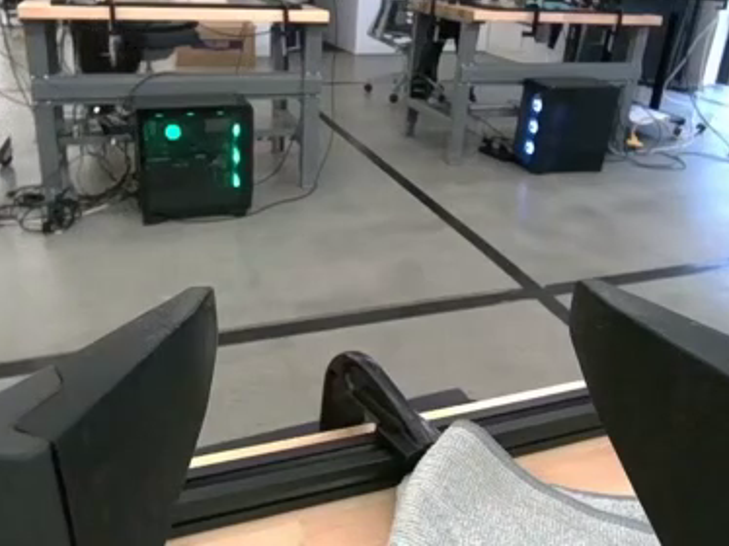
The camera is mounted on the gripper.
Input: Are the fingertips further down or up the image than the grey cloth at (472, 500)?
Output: up
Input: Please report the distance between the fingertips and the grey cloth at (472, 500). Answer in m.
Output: 0.210 m
